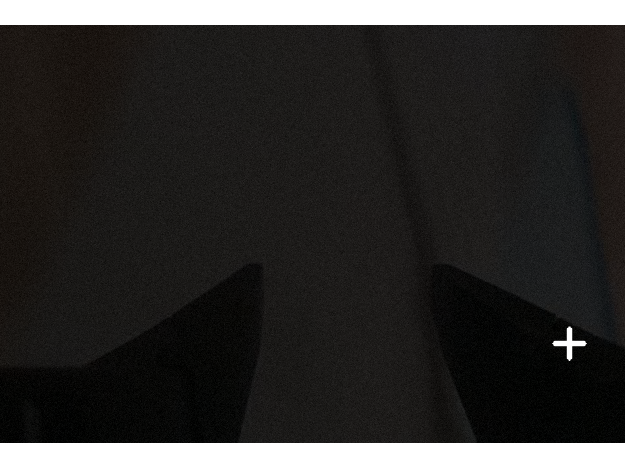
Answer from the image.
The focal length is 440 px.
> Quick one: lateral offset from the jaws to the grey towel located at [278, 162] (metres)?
Left: 0.023 metres
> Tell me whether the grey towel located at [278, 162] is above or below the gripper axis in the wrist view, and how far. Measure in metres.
Up: 0.010 metres
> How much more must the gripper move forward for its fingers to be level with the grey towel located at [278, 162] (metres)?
~0.075 metres
